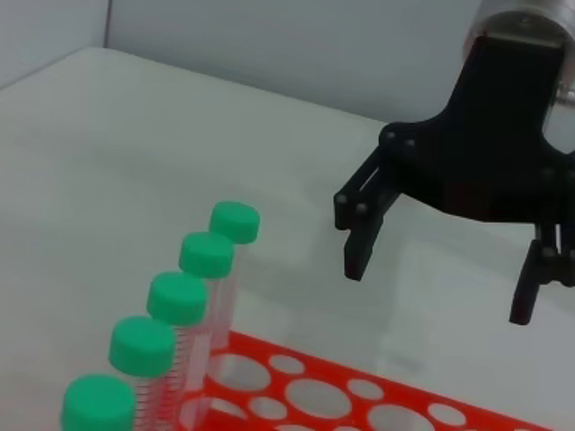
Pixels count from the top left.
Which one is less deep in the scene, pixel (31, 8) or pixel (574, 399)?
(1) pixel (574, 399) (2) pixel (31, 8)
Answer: 1
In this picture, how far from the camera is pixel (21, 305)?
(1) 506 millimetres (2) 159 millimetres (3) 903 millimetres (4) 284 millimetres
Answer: 1
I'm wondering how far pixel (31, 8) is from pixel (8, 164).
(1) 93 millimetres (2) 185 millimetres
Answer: 2
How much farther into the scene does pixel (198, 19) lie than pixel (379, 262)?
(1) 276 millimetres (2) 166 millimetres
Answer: 1
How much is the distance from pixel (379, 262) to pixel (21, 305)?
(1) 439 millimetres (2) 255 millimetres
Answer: 2
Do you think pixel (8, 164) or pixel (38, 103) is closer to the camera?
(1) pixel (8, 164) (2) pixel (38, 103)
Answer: 1
